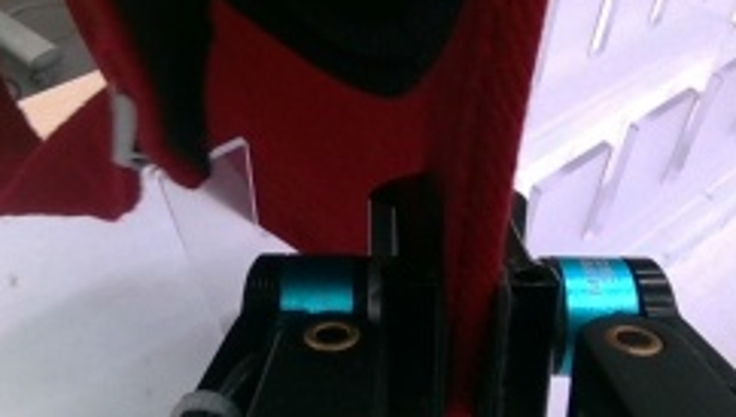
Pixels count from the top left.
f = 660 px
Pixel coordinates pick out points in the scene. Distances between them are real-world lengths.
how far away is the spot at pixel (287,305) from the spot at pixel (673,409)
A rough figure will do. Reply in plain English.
The spot at pixel (287,305) lies at a distance from the spot at pixel (673,409) of about 5 cm.
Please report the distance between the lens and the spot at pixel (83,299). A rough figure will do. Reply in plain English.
From the viewpoint of this photo, the spot at pixel (83,299) is 23 cm away.
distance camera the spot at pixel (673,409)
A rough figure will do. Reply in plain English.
Measured from the camera, the spot at pixel (673,409) is 6 cm away.
